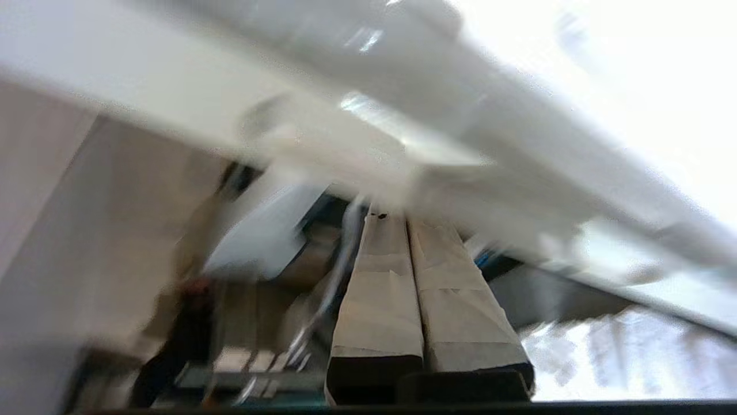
Q1. How far back from the lens is the spot at pixel (208, 188) in inches?
A1. roughly 38.1 inches

